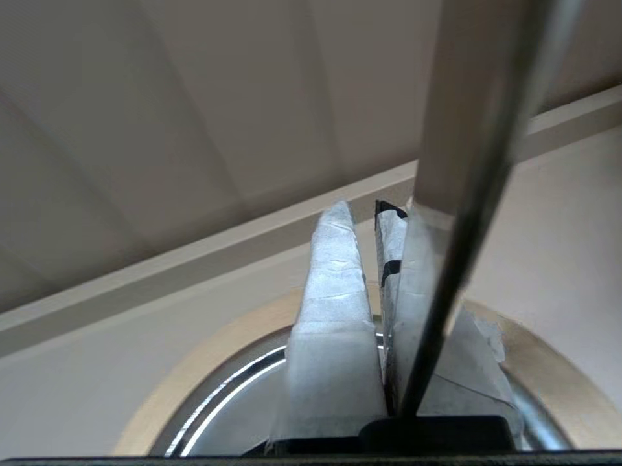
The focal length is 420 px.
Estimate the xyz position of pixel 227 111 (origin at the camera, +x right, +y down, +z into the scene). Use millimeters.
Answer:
(-50, -73, 256)

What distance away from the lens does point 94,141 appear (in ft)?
0.821

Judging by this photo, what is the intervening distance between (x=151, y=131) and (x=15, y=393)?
0.644ft

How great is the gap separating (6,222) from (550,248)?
355 mm

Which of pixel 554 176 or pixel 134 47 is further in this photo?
pixel 554 176

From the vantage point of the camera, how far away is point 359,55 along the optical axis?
9.80 inches

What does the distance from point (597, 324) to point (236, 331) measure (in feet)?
0.726

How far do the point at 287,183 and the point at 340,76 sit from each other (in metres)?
0.087

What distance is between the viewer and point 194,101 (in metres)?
0.246

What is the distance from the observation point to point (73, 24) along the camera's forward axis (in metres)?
0.204

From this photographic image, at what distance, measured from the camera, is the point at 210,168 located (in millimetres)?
283

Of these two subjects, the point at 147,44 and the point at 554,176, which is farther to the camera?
the point at 554,176

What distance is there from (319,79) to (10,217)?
0.696 ft

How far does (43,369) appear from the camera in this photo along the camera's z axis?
29.1 centimetres

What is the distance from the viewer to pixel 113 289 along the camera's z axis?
0.942 ft

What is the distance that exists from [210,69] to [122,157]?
7.9cm

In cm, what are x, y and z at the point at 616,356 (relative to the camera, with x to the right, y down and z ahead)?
(17.3, 7.0, 22.6)

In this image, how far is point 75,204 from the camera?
277mm

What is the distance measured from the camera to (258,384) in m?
0.255

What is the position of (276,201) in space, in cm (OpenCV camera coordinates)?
(-2.5, -2.4, 31.7)
